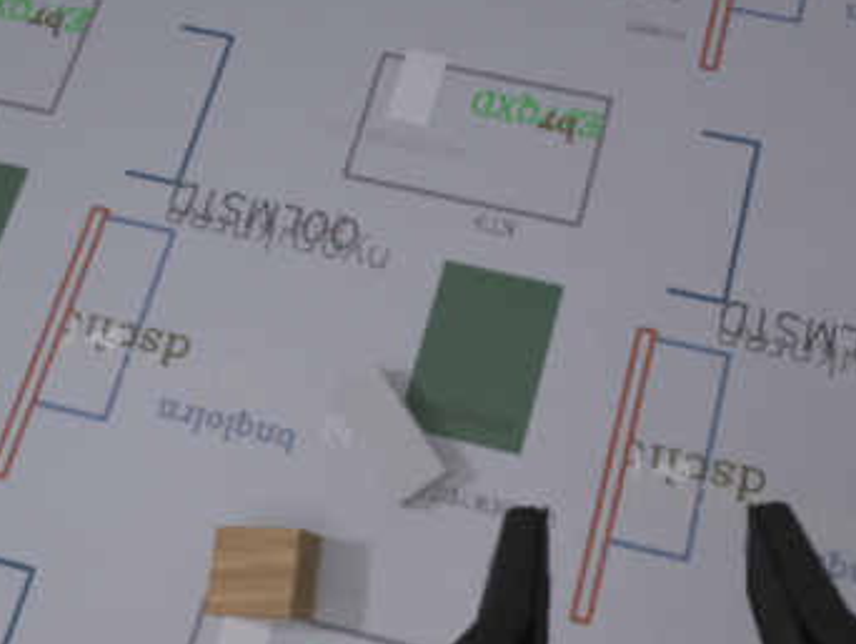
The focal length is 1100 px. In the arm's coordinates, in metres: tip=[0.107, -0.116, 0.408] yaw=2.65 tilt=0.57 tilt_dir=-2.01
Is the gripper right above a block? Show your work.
Block: pixel (264, 572)
Going straight down, the gripper lands at: (629, 613)
Gap right in the image: about -0.150 m
Gap up in the image: about 0.017 m
Image right, in the arm's axes = (cos(yaw), sin(yaw)) = (cos(2.65), sin(2.65)) = (-0.882, 0.472)
Image up, in the arm's axes = (-sin(yaw), cos(yaw)) = (-0.472, -0.882)
Move = gap right * image right + gap up * image up = -0.150 * (-0.882, 0.472) + 0.017 * (-0.472, -0.882) = (0.124, -0.086) m
New position = tip + move = (0.107, -0.116) + (0.124, -0.086) = (0.231, -0.202) m
Length of the move = sqrt(0.124^2 + (-0.086)^2) = 0.151 m
Lined up (within 0.02 m)? 0.151 >= 0.02, so no
